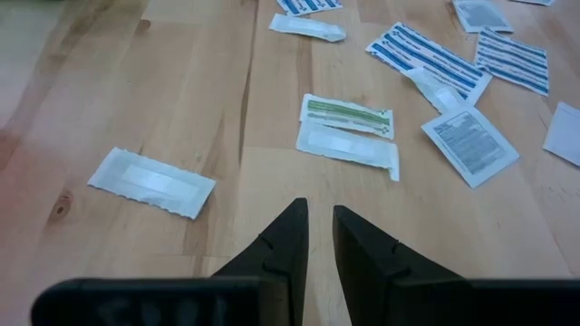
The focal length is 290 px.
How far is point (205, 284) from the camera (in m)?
0.035
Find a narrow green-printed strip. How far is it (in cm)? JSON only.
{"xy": [317, 105], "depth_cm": 19.2}
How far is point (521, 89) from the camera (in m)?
0.224
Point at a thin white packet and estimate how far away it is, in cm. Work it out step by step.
Pixel: (141, 179)
Endpoints: (100, 165), (205, 200)
Apparent size = sqrt((205 - 100)^2 + (200 - 165)^2) = 111 px
True size ≈ 6.0 cm
Distance from the camera = focal length * true size / apparent size = 290 * 6.0 / 111 = 15.7 cm
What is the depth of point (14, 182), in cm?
14.4
